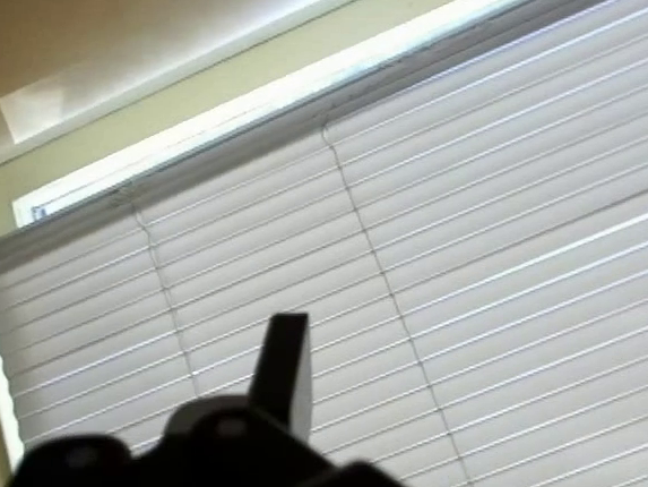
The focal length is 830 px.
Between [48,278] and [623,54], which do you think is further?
[48,278]

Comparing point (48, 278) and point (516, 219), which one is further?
point (48, 278)

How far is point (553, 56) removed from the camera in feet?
2.296

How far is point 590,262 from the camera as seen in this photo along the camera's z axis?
0.660m

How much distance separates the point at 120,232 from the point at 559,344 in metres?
0.405

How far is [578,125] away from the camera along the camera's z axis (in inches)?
26.90

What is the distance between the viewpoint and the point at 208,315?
741 mm

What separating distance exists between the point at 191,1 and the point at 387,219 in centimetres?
24.4

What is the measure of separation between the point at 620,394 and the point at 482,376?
10.8 centimetres

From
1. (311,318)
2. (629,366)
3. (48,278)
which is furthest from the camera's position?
(48,278)

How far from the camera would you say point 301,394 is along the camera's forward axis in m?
0.135

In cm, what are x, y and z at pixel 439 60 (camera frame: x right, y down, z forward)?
(10.2, -16.0, 72.1)

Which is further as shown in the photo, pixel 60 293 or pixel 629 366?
pixel 60 293

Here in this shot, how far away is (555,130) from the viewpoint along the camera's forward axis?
2.256 feet

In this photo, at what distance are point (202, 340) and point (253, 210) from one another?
12.3 cm

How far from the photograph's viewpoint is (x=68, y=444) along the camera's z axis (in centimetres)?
10.9

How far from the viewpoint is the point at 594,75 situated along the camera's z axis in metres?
0.687

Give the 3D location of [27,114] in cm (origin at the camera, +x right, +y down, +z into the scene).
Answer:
(-27.2, -11.9, 78.8)

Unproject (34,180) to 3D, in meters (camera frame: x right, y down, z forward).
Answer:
(-0.285, -0.062, 0.845)

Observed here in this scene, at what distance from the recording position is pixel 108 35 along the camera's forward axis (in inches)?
27.83

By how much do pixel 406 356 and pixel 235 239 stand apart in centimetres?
18.6

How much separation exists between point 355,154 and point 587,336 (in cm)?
25.1

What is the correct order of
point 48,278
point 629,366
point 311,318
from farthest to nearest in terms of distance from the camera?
point 48,278
point 311,318
point 629,366
